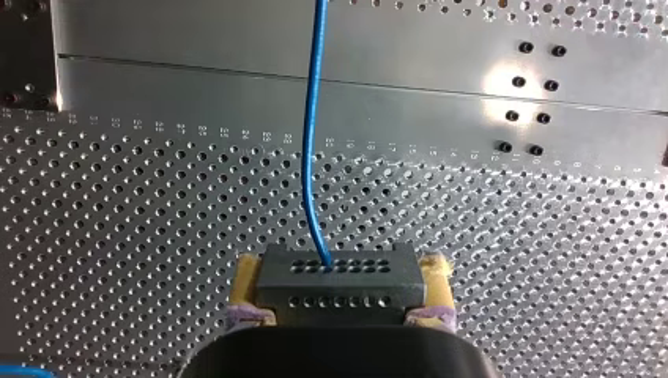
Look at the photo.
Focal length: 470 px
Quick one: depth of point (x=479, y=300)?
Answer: 51.8 centimeters.
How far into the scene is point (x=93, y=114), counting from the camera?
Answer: 45.1 centimeters.
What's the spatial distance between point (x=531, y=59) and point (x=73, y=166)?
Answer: 45.0 centimeters.
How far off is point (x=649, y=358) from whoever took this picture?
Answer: 54.4 centimeters.
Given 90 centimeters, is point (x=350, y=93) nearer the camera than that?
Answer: Yes.
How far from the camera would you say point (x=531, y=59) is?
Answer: 44.1 centimeters.
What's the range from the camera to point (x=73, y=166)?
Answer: 46.7 centimeters.
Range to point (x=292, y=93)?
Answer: 44.8 centimeters.
